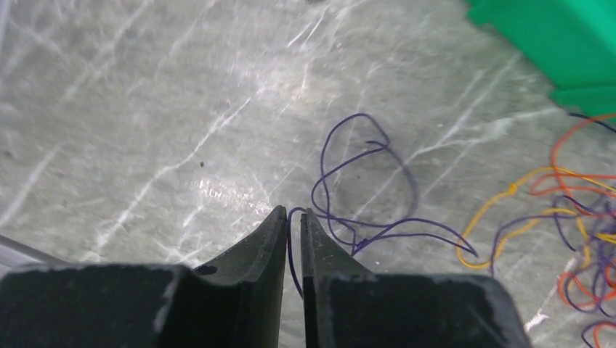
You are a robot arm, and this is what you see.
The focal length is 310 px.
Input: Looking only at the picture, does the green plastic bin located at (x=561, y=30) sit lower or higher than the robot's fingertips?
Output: higher
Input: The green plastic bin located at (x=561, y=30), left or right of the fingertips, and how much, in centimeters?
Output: 15.6 cm to the right
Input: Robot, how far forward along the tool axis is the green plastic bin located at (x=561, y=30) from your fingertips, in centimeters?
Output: 10.4 cm
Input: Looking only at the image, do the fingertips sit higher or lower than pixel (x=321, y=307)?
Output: higher
